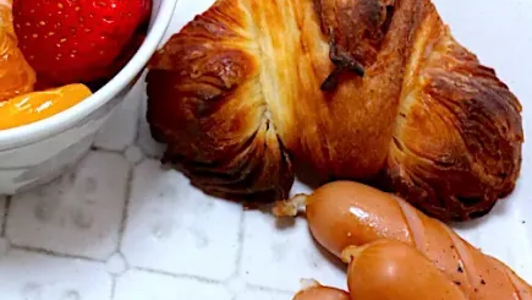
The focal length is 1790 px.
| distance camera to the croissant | 40.2cm |
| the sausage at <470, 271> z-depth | 38.7cm |
